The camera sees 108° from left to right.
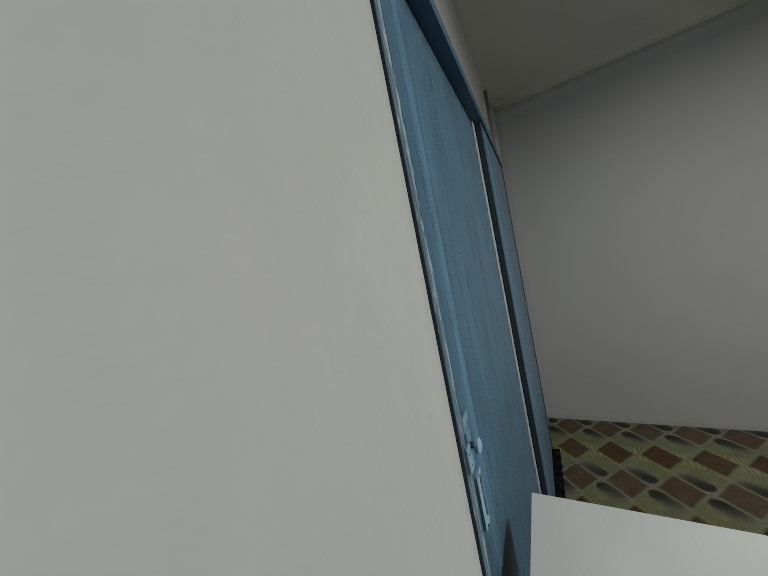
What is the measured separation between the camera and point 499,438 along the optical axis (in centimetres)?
74.4

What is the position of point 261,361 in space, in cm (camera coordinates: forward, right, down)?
(17.2, -7.5, 4.5)

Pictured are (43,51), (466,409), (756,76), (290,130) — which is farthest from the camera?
(756,76)

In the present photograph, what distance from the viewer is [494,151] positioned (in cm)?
161.7

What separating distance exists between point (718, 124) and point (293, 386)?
9.292 feet

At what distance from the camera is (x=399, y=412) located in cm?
30.5

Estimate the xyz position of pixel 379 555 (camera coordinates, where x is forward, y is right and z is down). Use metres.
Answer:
(0.240, -0.004, 0.229)

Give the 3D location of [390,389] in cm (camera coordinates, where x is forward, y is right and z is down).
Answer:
(29.7, 0.7, 10.7)

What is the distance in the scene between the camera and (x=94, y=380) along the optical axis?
109 mm

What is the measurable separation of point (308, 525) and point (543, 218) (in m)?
2.534

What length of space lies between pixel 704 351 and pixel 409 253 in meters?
2.650

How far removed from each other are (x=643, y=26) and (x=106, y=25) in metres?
2.639

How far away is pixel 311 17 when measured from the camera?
0.275 metres

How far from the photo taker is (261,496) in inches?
6.27

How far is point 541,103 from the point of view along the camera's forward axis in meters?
2.135

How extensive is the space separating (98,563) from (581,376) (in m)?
2.805

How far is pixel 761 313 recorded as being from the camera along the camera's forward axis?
1.753 metres

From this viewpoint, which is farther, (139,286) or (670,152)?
(670,152)

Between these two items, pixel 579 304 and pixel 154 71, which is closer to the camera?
pixel 154 71

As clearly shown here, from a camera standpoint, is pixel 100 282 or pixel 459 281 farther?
pixel 459 281

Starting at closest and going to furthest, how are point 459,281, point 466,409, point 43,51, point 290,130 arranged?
point 43,51 → point 290,130 → point 466,409 → point 459,281

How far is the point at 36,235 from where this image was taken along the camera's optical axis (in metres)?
0.102

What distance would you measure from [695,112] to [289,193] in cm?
275.9
